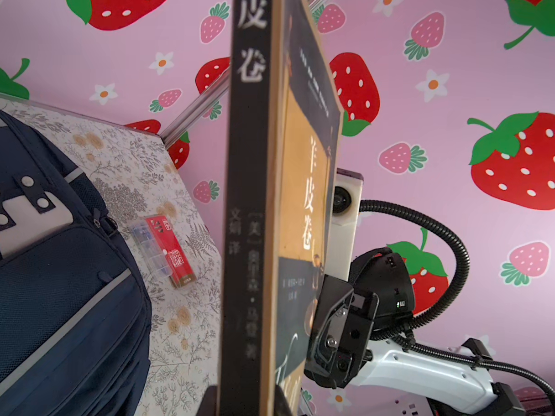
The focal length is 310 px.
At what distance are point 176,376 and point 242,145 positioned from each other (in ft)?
1.83

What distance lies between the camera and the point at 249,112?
7.0cm

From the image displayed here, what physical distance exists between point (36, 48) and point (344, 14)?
0.67 metres

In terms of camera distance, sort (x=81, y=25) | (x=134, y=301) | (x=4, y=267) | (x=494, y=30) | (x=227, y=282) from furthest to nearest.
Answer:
(x=494, y=30), (x=81, y=25), (x=134, y=301), (x=4, y=267), (x=227, y=282)

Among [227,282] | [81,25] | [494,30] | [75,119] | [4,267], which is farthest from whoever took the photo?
[494,30]

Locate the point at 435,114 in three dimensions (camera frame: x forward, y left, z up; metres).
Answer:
(0.728, -0.341, 0.190)

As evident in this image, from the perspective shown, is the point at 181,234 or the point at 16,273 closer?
the point at 16,273

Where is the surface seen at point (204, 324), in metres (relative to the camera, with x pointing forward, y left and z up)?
(0.643, 0.163, -0.239)

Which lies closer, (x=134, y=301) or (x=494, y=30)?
(x=134, y=301)

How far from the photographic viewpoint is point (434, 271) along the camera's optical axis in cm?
73.7

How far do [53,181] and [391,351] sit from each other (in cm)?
50.7

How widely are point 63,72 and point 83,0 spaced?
0.471ft

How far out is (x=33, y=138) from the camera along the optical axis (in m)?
0.43

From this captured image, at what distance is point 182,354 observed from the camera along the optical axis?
1.797 feet

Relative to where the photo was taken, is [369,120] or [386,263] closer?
[386,263]

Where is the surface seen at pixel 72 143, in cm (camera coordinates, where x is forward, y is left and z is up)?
(58.1, 41.5, 12.1)

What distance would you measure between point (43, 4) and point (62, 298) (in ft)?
1.41

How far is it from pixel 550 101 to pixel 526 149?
8.9cm

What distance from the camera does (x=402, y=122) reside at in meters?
0.75

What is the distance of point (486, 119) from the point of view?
27.44 inches

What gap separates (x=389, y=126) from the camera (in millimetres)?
759

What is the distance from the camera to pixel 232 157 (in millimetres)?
70

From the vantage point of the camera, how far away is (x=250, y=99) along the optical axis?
0.230ft
